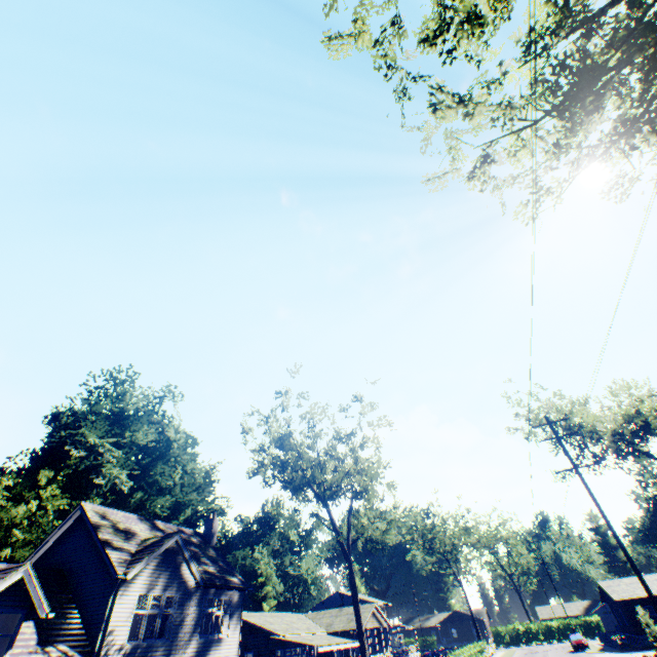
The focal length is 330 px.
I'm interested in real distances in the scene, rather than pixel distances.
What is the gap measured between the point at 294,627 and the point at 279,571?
40.0 metres

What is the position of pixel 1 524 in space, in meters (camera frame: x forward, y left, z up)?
(31.58, 31.43, -18.80)

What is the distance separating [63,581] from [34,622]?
3.58 m

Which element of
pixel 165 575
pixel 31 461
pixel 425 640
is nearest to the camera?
pixel 165 575

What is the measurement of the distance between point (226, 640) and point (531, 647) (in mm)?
65892

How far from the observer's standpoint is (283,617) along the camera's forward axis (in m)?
38.3

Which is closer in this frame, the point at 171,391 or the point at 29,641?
the point at 29,641

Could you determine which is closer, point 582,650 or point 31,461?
point 31,461

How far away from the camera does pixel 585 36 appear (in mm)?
8898

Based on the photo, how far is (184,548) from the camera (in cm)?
1997

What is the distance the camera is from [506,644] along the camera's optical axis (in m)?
65.8

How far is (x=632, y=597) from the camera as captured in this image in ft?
134

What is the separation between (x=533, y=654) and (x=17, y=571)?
63322 mm

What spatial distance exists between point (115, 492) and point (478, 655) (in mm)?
51460

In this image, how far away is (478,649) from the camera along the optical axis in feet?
145

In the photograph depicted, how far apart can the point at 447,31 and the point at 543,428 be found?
31.1 m

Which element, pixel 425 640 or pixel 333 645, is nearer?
pixel 333 645

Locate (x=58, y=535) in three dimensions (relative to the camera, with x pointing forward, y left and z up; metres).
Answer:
(20.53, 16.91, -12.93)

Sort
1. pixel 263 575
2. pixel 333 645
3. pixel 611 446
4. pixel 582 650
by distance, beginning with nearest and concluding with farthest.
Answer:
1. pixel 611 446
2. pixel 333 645
3. pixel 582 650
4. pixel 263 575

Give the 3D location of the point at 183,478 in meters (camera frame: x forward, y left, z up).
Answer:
(55.38, 24.49, -25.35)

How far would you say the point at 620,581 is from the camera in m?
45.4

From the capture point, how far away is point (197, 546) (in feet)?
82.2

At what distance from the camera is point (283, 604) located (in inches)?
2584
